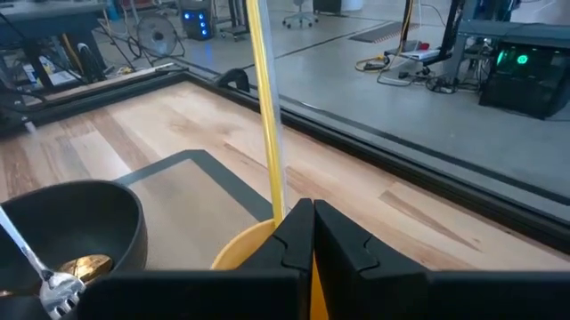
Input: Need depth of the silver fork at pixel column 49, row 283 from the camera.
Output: 0.21 metres.
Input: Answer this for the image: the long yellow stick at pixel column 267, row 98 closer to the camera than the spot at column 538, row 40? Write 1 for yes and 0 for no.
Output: 1
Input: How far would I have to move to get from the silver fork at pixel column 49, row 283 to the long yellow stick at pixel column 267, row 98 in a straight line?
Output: 0.22 metres.
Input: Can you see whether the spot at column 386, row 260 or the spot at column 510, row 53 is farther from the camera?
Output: The spot at column 510, row 53.
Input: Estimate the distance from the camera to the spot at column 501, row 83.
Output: 2.39 metres.
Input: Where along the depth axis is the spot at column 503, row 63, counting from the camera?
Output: 2.33 metres.
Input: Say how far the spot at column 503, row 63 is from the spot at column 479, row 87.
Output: 0.47 metres.
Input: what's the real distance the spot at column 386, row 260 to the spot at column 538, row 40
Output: 2.87 metres.
